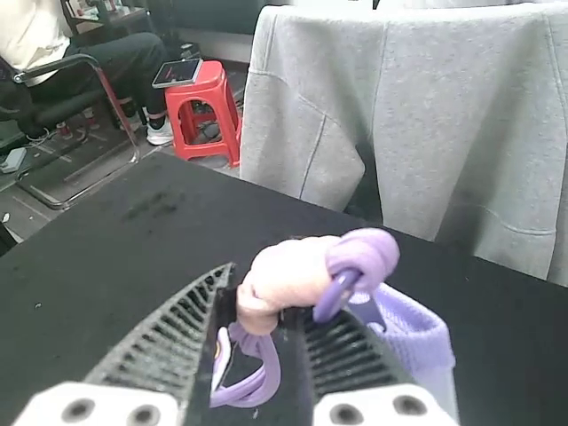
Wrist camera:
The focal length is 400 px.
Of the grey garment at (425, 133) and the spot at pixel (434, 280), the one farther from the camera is the grey garment at (425, 133).
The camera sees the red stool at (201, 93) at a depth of 1.751 meters.
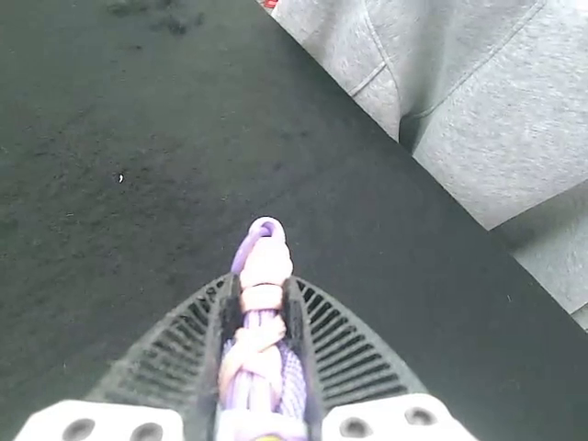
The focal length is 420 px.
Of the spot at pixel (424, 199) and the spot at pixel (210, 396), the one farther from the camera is the spot at pixel (424, 199).
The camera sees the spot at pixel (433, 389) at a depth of 0.327 meters.
